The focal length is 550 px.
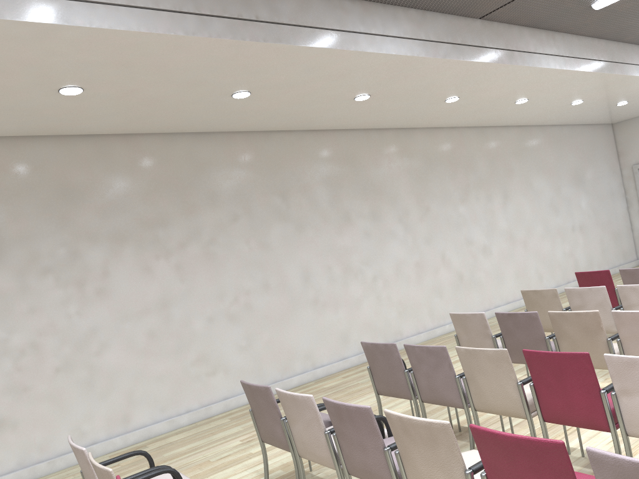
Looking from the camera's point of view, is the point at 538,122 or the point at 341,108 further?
the point at 538,122

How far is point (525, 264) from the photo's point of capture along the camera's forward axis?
1082cm

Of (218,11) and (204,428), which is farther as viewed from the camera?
(204,428)

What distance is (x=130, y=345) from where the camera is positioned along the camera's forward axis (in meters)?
6.29

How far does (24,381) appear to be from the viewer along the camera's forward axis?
564 cm

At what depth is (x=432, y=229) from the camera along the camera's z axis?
30.9ft

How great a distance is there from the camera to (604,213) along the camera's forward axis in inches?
506

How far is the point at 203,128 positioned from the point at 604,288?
16.0 ft

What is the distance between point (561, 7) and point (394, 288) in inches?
176

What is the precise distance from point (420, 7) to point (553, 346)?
3.57 metres

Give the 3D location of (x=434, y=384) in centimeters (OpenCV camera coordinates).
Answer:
(90, 113, 434)

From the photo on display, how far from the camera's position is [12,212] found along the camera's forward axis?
576 centimetres

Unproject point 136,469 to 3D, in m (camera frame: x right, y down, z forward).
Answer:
(-1.76, 2.20, 5.31)

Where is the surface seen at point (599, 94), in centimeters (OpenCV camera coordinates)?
(473, -246, 936)

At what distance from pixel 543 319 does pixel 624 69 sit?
14.4ft

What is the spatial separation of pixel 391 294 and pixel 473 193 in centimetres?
282

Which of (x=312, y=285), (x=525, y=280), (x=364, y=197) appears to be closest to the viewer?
(x=312, y=285)

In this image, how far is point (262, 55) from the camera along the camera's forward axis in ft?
15.6

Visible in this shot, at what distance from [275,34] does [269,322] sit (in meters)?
3.97

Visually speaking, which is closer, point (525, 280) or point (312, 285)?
point (312, 285)

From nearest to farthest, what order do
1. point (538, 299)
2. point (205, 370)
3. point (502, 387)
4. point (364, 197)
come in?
point (502, 387) < point (538, 299) < point (205, 370) < point (364, 197)

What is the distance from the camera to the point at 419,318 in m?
8.98

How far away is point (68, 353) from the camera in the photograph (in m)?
5.91
